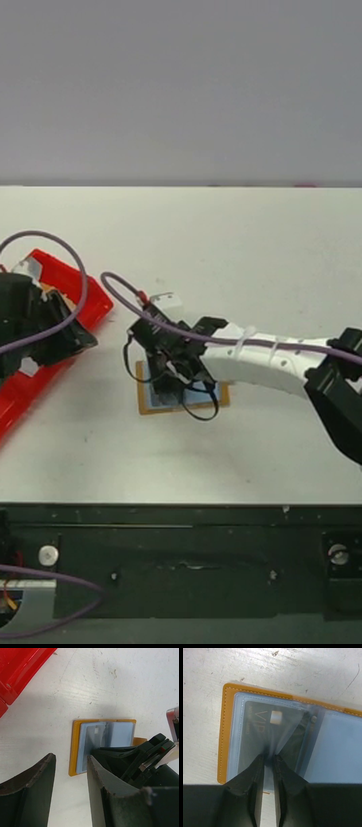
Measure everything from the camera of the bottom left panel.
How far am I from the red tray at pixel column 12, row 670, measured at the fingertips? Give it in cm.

Estimated at 11.2 centimeters.

